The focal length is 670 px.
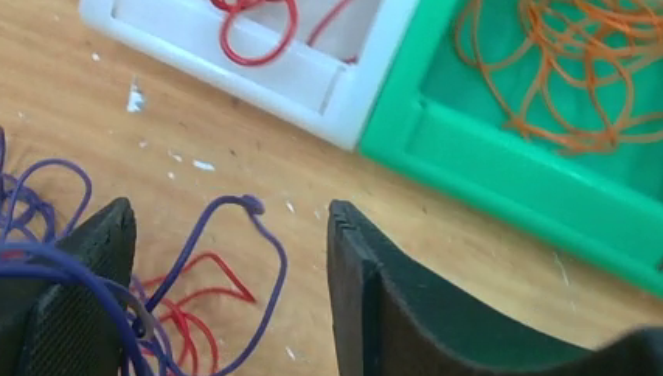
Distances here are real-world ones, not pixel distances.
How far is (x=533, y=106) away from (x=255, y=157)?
0.11 metres

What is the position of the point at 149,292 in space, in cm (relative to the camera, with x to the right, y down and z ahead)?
(-6.8, 3.9, 24.5)

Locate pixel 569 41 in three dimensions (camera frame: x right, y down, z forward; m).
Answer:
(0.093, -0.059, 0.271)

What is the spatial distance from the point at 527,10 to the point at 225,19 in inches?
5.14

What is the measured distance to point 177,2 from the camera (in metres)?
0.24

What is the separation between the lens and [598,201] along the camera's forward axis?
0.23m

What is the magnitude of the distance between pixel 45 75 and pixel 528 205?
0.20m

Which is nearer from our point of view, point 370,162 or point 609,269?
point 609,269

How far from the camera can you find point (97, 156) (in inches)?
10.28

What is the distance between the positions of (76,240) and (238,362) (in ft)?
0.45

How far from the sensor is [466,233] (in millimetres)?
263

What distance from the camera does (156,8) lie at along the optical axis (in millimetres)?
240

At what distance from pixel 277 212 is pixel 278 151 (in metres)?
0.03

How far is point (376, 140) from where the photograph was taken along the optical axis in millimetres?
234

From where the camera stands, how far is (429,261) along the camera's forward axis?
0.26 m

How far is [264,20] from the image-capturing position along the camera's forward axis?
26.5 cm

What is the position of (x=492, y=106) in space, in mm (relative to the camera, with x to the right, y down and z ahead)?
(65, -34, 278)

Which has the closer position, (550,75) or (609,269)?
(609,269)

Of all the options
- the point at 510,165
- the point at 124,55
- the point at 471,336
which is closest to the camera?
the point at 471,336

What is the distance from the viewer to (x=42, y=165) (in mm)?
258

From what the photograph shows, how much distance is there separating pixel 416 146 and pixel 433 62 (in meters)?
0.06

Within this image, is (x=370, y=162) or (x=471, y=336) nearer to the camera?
(x=471, y=336)

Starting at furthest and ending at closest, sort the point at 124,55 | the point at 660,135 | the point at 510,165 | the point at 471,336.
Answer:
the point at 124,55 → the point at 660,135 → the point at 510,165 → the point at 471,336
